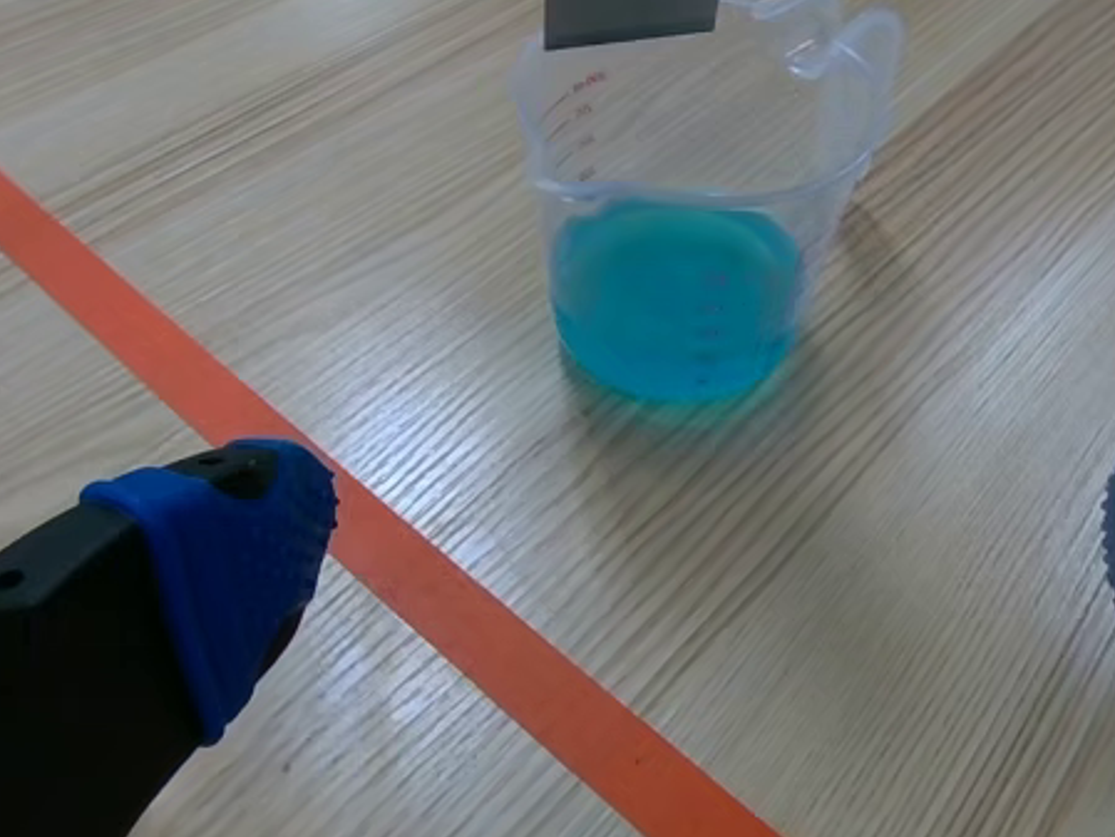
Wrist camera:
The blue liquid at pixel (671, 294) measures 6.7 centimetres across.
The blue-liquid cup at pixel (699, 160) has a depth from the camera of 31.4 centimetres.
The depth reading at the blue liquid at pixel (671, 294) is 25.4 centimetres.
